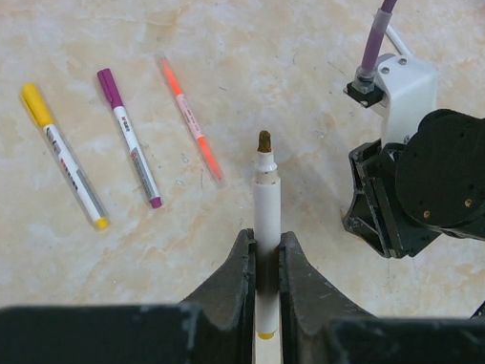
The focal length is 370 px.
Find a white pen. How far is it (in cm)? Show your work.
Location: (112, 93)
Edge pixels: (102, 69), (158, 208)
Size in the image = sqrt((158 - 102)**2 + (208 - 69)**2) = 150 px
Real size ~ 13.9 cm
Distance = focal length * real size / size in the image = 370 * 13.9 / 150 = 34.3 cm
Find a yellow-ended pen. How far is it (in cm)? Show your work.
Location: (37, 109)
Edge pixels: (24, 85), (103, 229)
Size in the image = sqrt((103 - 24)**2 + (229 - 85)**2) = 164 px
Real size ~ 14.1 cm
Distance = focal length * real size / size in the image = 370 * 14.1 / 164 = 31.8 cm
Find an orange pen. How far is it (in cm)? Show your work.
Location: (209, 159)
Edge pixels: (161, 59), (223, 187)
Size in the image = sqrt((223 - 161)**2 + (187 - 59)**2) = 142 px
Real size ~ 14.4 cm
Distance = focal length * real size / size in the image = 370 * 14.4 / 142 = 37.5 cm
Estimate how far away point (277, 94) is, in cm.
41.6
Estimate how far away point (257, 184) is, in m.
0.119
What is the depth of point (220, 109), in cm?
38.6
